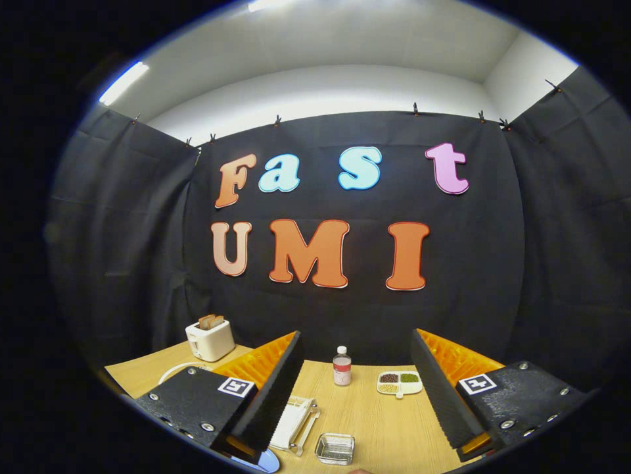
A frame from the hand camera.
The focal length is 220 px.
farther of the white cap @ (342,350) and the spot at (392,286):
The spot at (392,286).
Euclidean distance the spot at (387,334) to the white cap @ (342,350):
264 millimetres.
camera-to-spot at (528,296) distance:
514 millimetres.
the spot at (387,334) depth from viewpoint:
723 millimetres.
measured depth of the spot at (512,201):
590 millimetres.
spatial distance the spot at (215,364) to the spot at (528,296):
1294 millimetres.
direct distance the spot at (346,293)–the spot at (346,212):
358 millimetres.
